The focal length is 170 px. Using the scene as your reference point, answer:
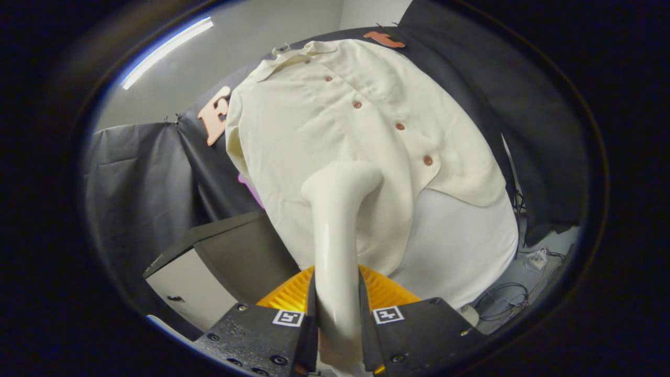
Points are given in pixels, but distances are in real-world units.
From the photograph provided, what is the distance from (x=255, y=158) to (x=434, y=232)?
12.26 inches

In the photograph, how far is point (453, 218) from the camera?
0.212 meters

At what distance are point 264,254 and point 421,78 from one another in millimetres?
437

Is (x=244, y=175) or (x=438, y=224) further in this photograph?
(x=244, y=175)

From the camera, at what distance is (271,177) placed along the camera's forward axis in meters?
0.250

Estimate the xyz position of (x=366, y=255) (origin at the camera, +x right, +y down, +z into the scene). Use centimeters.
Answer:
(3.8, 9.7, 22.6)

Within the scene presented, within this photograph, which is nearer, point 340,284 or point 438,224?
point 340,284

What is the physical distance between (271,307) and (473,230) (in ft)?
0.910

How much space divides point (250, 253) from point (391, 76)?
1.333 ft

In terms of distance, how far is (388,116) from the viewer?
23.9 centimetres

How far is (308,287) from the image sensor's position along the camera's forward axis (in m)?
0.099

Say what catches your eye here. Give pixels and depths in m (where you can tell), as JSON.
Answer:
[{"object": "cabinet", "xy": [219, 261], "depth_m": 0.132}, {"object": "garment steamer", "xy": [337, 235]}, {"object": "shirt", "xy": [314, 131], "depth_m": 0.250}]

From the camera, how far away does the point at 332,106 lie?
250 millimetres

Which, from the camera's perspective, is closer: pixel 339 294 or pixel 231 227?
pixel 339 294

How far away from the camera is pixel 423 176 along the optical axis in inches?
8.95

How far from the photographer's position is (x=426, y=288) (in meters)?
0.200

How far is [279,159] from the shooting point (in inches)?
9.91

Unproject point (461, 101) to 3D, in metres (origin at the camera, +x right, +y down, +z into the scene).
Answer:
(0.535, -0.473, 0.491)
